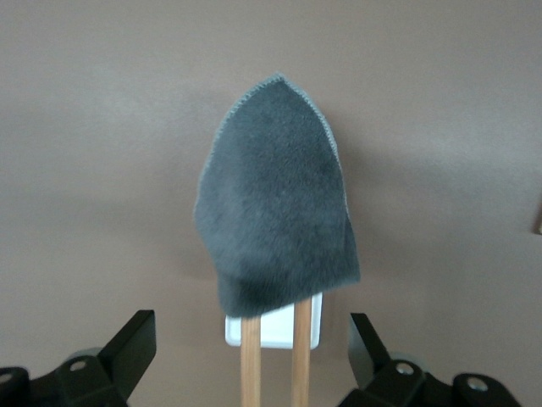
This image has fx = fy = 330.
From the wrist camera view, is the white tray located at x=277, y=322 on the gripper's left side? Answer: No.
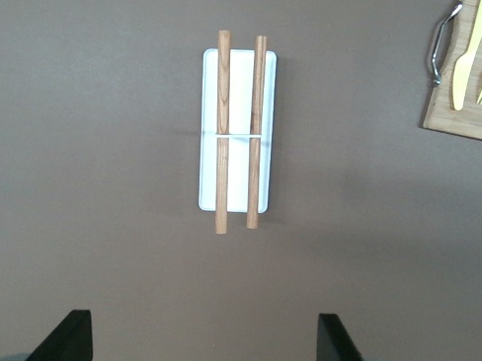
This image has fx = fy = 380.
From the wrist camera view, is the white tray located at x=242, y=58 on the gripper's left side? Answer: No.
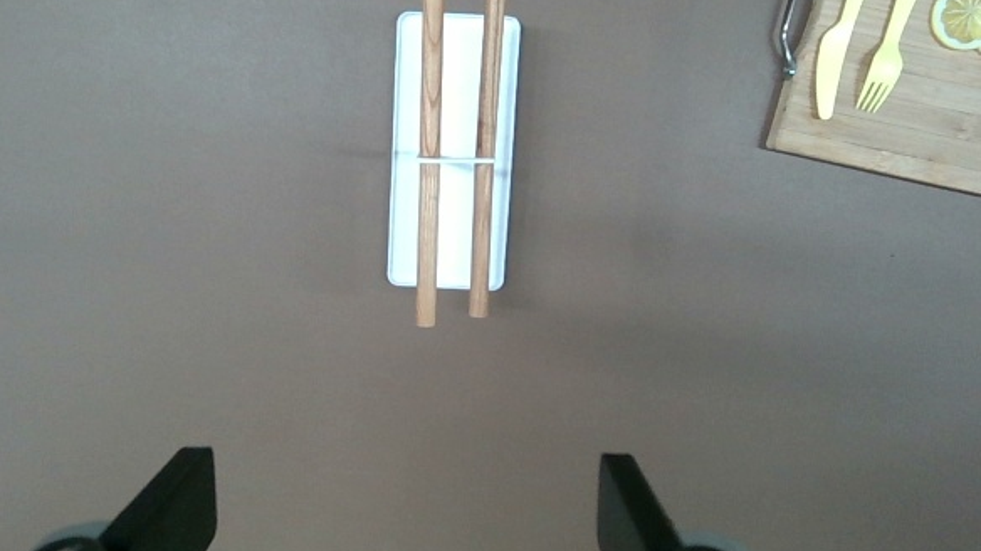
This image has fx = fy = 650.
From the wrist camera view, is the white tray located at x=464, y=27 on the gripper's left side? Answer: No.
